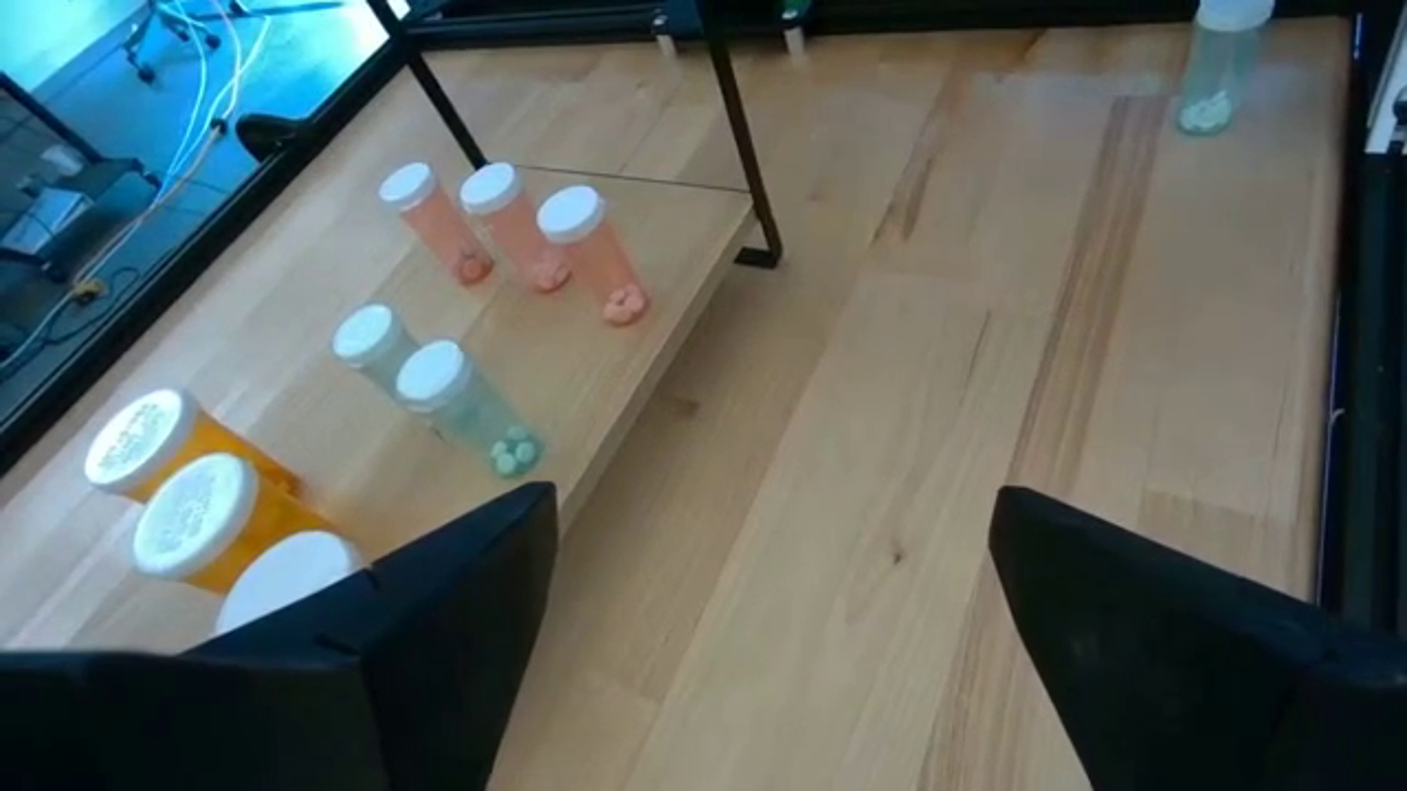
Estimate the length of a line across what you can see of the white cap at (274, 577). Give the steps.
True span ≈ 4.0 cm
Opposite edges: (225, 602), (345, 543)
Span in the image = √((345 - 225)² + (602 - 543)²) = 134 px
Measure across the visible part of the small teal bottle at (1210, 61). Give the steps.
True span ≈ 2.7 cm
Opposite edges: (1189, 55), (1250, 73)
Span in the image = √((1250 - 1189)² + (73 - 55)²) = 64 px
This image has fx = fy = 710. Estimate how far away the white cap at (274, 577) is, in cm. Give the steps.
Depth = focal length · true span / span in the image = 710 · 4.0 / 134 = 21.2 cm
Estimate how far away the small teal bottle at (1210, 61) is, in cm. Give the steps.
Depth = focal length · true span / span in the image = 710 · 2.7 / 64 = 30.0 cm
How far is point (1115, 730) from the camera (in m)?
0.079
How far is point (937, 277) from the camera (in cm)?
34.5
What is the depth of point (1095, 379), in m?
0.291
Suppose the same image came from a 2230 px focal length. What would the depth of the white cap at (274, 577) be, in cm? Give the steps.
Depth = focal length · true span / span in the image = 2230 · 4.0 / 134 = 66.6 cm
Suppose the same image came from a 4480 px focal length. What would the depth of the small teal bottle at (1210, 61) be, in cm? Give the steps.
Depth = focal length · true span / span in the image = 4480 · 2.7 / 64 = 189.0 cm
